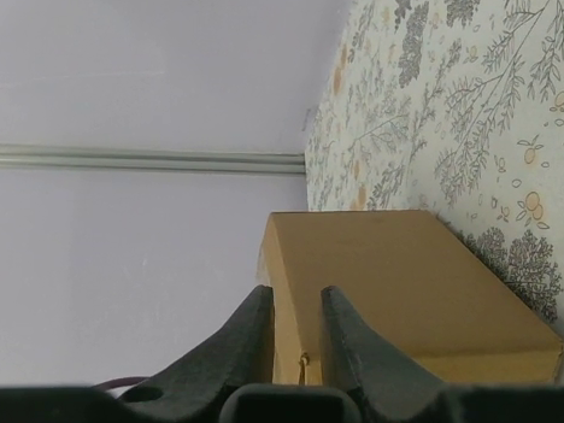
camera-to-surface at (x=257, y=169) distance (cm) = 99.2
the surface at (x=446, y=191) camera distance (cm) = 36.5
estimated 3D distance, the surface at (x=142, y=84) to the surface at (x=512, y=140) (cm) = 63.2
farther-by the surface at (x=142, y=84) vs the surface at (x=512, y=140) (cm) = 51.3
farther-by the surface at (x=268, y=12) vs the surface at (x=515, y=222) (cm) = 40.0
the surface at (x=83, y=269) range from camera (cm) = 88.6
